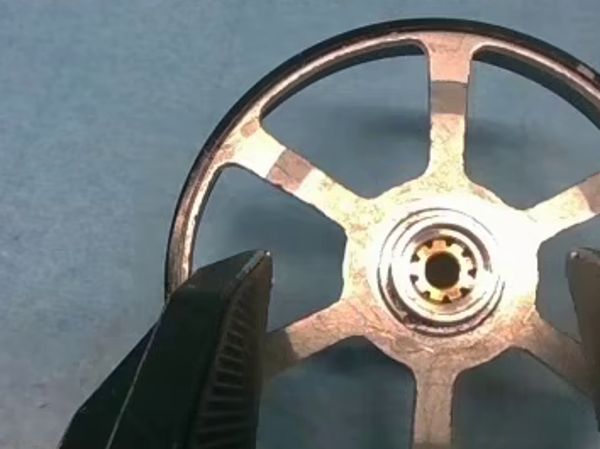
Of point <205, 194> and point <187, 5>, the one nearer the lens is point <205, 194>.
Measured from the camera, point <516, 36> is 11cm away.
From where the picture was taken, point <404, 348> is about 10cm away.
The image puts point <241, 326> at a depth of 8cm.
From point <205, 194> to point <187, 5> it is 8cm.
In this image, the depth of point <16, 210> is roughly 15cm.
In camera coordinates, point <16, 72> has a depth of 16cm.
